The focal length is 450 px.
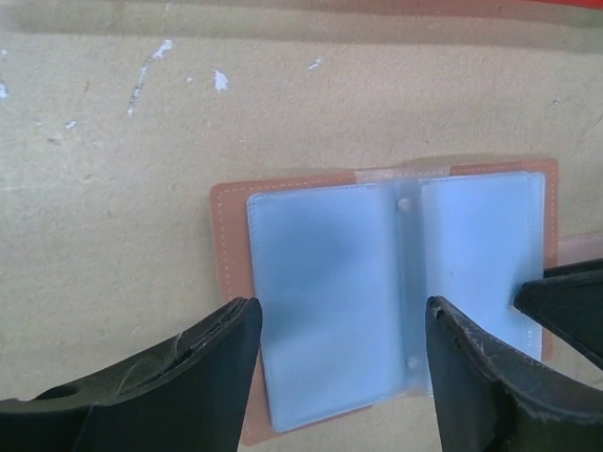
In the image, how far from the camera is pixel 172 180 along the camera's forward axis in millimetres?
176

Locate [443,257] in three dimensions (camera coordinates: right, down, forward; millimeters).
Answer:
(60, 13, 184)

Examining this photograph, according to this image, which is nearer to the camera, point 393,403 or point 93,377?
point 93,377

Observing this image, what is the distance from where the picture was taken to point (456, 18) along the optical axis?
187mm

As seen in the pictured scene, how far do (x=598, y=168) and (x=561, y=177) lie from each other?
23 mm

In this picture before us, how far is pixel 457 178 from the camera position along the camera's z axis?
183 mm

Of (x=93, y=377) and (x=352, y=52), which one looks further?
(x=352, y=52)

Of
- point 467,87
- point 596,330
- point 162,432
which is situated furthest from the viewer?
point 467,87

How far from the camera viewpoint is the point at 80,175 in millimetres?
171

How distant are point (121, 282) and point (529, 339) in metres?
0.176

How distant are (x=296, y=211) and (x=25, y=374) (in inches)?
4.48

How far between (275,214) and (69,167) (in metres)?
0.073

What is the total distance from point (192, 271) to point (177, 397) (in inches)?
3.94

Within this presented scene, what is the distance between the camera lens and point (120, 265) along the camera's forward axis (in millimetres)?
177

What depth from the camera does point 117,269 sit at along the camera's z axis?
177 mm

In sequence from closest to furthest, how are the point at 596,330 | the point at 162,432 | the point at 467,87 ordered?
the point at 162,432, the point at 596,330, the point at 467,87

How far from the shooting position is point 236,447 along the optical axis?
12.3 cm

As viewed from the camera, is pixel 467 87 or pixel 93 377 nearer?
pixel 93 377

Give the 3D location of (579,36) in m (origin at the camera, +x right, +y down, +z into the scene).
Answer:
(0.132, -0.091, 0.198)

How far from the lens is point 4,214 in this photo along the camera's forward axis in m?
0.169

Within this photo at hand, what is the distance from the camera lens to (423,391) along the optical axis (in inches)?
8.00

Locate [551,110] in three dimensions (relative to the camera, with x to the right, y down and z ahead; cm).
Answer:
(11.9, -5.5, 20.1)

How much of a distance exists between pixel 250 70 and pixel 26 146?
0.081 metres
